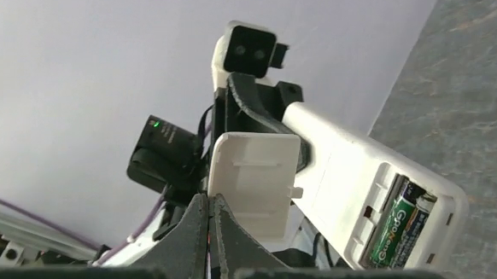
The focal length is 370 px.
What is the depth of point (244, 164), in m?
0.14
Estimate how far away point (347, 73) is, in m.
0.72
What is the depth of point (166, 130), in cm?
35.9
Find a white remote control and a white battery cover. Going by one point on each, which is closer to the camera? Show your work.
White remote control: pixel (344, 166), depth ≈ 17.6 cm
White battery cover: pixel (254, 179), depth ≈ 14.6 cm
Compare the depths: 14.6 < 17.6
Closer: white battery cover
